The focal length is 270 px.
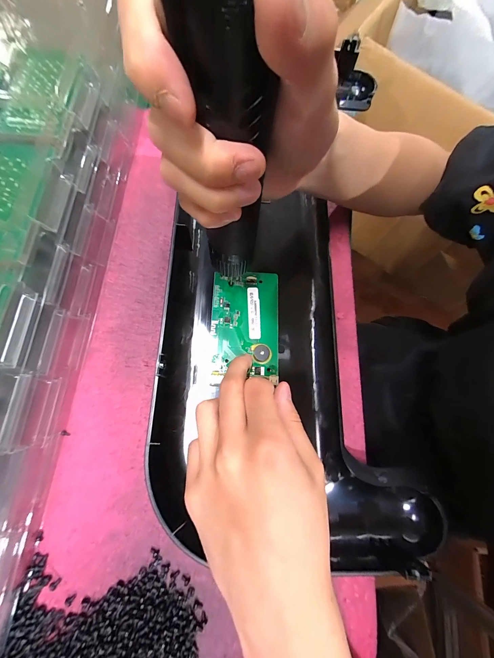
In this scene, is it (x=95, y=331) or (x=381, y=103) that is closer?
(x=95, y=331)

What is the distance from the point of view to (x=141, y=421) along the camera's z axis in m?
0.23

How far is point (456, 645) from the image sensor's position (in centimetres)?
70.1

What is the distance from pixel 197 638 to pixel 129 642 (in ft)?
0.14

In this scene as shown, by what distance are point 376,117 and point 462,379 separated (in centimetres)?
36.1

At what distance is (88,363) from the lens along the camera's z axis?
0.770 ft

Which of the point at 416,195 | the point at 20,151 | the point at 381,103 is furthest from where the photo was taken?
the point at 381,103

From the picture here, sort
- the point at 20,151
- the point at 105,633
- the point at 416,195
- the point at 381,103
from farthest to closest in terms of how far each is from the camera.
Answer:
the point at 381,103, the point at 416,195, the point at 20,151, the point at 105,633

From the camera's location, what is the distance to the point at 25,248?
204 millimetres

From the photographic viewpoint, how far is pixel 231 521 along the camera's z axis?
0.486 feet

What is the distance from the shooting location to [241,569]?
14.0 centimetres

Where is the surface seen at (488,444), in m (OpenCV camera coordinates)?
(0.217, 0.104, 0.246)

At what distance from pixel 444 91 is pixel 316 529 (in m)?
0.49

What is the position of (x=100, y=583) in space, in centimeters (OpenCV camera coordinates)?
(-10.2, 17.8, 19.3)

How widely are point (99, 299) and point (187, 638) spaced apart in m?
0.26

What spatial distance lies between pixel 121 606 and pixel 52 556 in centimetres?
6.0

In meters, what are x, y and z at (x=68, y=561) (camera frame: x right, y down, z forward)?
(-0.126, 0.165, 0.195)

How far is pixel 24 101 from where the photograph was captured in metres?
0.24

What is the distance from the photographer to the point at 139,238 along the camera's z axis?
0.903ft

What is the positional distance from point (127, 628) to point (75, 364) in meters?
0.19

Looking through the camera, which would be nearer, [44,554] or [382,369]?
[44,554]

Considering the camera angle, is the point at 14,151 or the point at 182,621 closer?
the point at 182,621

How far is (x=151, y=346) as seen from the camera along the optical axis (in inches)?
9.66
